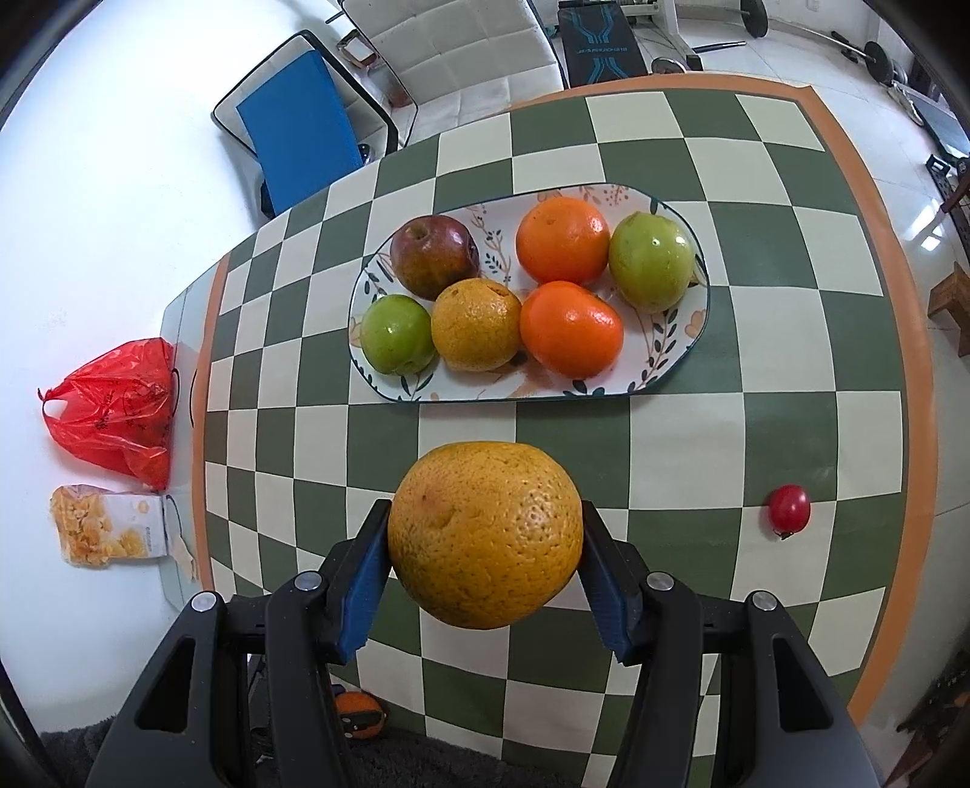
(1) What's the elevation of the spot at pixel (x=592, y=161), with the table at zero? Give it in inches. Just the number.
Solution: 0.0
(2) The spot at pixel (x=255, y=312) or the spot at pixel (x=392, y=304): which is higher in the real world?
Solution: spot at pixel (x=392, y=304)
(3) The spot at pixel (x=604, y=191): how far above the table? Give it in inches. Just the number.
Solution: 1.0
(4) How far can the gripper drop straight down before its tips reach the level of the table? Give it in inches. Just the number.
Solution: 5.2
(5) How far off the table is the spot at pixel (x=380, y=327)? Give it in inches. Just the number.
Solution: 2.3
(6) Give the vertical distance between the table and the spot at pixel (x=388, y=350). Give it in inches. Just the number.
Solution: 2.1
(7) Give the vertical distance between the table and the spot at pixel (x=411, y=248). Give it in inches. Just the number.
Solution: 2.6
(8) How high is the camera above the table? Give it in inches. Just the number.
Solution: 10.0
